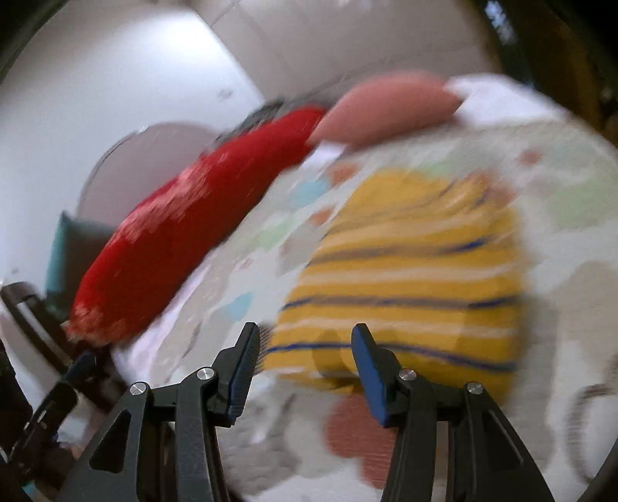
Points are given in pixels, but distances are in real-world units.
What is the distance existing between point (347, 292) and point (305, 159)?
0.74 m

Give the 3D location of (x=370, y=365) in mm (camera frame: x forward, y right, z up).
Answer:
(84, 26, -39)

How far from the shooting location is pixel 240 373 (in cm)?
8.2

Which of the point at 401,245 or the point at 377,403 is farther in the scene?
the point at 401,245

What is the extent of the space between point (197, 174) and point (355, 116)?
16.91 inches

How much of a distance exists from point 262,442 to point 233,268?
1.075 feet

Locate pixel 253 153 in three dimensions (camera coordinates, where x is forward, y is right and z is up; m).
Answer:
(0.640, -0.151, 0.333)

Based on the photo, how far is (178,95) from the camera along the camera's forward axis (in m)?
1.29

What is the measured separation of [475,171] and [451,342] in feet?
0.97

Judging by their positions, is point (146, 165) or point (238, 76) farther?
point (238, 76)

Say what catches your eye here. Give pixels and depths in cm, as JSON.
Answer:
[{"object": "garment", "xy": [406, 278], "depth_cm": 15.3}]

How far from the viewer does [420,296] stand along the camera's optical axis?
138mm

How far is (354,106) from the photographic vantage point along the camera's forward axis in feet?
1.56

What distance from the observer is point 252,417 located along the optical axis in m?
0.19

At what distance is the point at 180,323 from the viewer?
404 mm

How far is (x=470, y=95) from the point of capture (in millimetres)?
489

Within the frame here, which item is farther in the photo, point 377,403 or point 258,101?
point 258,101

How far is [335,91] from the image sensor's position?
1.68 meters
